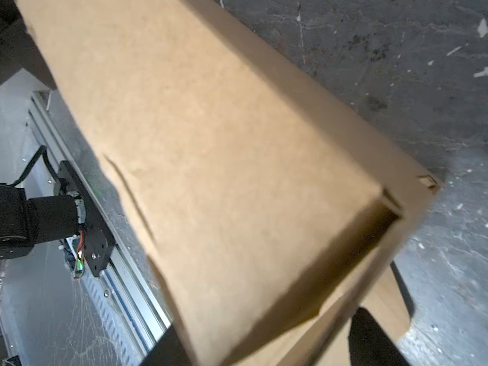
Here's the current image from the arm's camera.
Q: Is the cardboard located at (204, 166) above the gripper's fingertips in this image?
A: Yes
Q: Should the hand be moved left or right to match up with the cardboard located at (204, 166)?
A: Left
